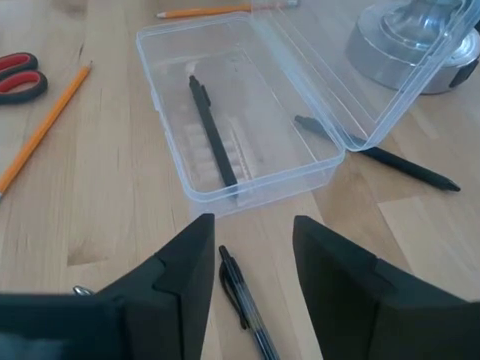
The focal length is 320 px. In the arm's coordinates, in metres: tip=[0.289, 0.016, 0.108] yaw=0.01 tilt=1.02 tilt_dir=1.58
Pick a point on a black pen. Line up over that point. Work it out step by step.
Black pen: pixel (235, 286)
Spot straight below the gripper: (240, 325)
Error right in the picture ≈ -0.003 m
Error up in the picture ≈ 0.023 m
Picture right, in the arm's axes = (cos(yaw), sin(yaw)) = (cos(0.01), sin(0.01)) = (1.000, 0.010)
Picture up, in the arm's axes = (-sin(yaw), cos(yaw)) = (-0.010, 1.000)
Move = error right · picture right + error up · picture up = -0.003 · (1.000, 0.010) + 0.023 · (-0.010, 1.000) = (-0.003, 0.023) m
Target = tip + move = (0.289, 0.016) + (-0.003, 0.023) = (0.286, 0.039) m
Distance to move = √((-0.003)² + 0.023²) = 0.023 m
Lined up before the move (within 0.02 m)? 0.023 ≥ 0.02, so no
